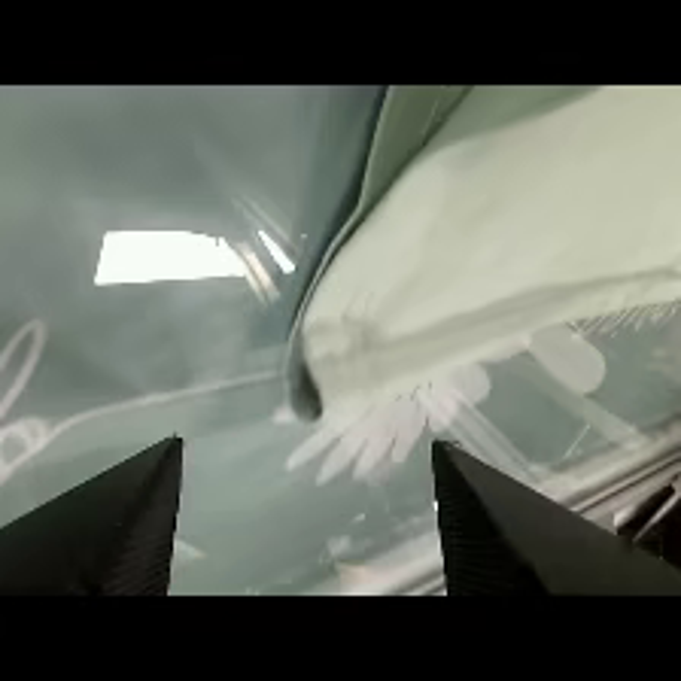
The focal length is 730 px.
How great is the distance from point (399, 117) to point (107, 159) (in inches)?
2.68

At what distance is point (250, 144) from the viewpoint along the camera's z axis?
0.144 m

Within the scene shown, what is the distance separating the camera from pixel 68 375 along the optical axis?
15.4cm

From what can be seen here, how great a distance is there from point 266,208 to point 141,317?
0.117 ft

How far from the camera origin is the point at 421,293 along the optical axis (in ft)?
0.700

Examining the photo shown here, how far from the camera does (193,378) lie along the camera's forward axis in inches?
6.98

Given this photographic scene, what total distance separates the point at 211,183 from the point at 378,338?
0.280ft

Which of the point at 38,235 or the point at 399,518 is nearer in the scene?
the point at 38,235

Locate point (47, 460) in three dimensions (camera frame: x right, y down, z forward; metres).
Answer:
(-0.061, 0.025, 0.166)

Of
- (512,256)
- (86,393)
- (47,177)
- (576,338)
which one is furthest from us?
(576,338)

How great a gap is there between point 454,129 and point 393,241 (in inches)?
1.24

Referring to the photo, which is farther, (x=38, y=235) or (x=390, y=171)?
(x=390, y=171)

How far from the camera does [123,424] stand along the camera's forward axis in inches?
6.83

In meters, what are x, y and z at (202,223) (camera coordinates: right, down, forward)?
(-0.024, -0.026, 0.150)

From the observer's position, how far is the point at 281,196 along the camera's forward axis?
0.158m

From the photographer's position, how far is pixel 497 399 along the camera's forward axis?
0.974 ft

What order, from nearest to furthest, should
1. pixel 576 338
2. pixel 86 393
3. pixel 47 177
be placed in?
1. pixel 47 177
2. pixel 86 393
3. pixel 576 338

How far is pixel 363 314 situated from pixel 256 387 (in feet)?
0.117

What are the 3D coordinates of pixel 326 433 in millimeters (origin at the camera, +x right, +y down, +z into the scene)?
(3, 26, 232)

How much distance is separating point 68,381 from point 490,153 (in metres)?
0.120

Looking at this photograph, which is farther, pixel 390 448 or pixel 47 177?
pixel 390 448

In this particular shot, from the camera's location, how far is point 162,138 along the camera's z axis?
132 millimetres

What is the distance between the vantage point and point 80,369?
15.5 centimetres
